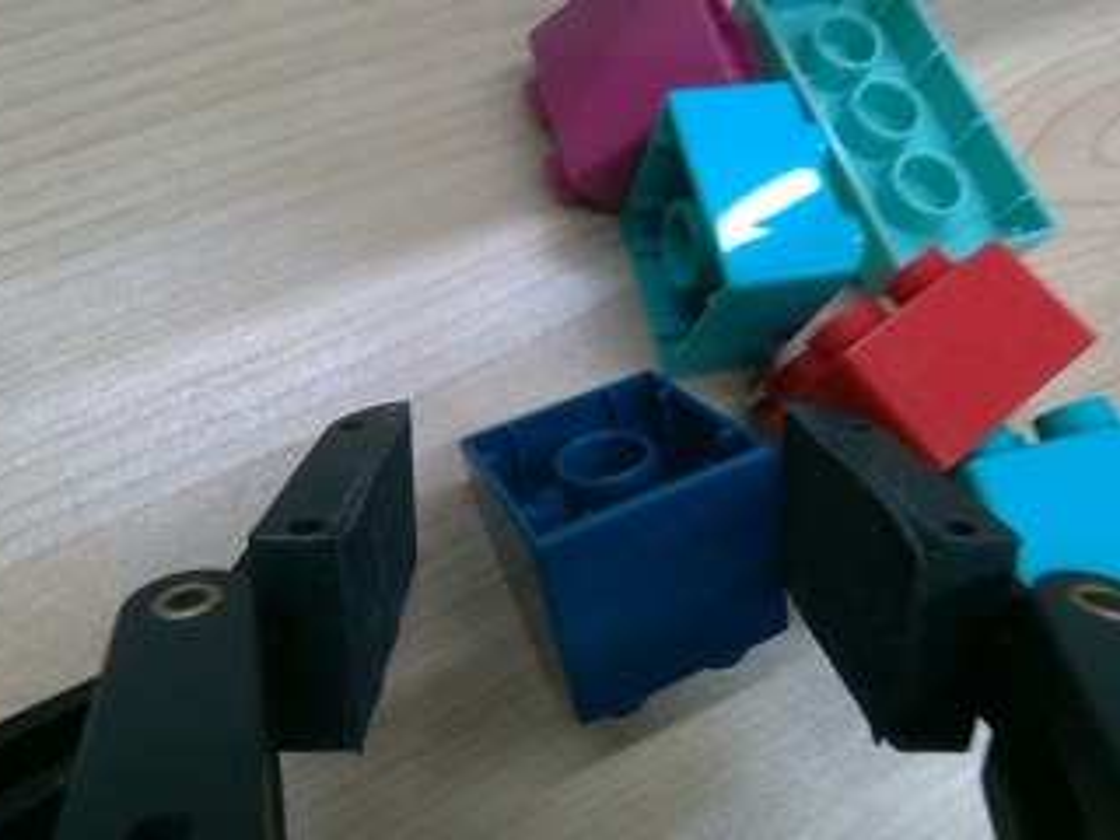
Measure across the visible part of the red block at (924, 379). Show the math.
Actual size: about 2.2 cm
Edge pixels: (860, 306), (978, 440)
Size in pixels = sqrt((978 - 860)^2 + (440 - 306)^2) = 179 px
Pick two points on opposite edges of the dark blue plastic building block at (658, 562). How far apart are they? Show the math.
Actual size: about 3.6 cm
Edge pixels: (593, 389), (699, 671)
Size in pixels = sqrt((699 - 593)^2 + (671 - 389)^2) = 301 px
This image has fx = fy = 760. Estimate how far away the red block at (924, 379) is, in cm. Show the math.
Depth = focal length * actual size / size in pixels = 760 * 2.2 / 179 = 9.3 cm
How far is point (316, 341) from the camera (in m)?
0.122
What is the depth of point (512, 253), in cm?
13.1
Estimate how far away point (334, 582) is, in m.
0.067
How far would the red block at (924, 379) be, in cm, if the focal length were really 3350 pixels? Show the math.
Depth = focal length * actual size / size in pixels = 3350 * 2.2 / 179 = 41.2 cm
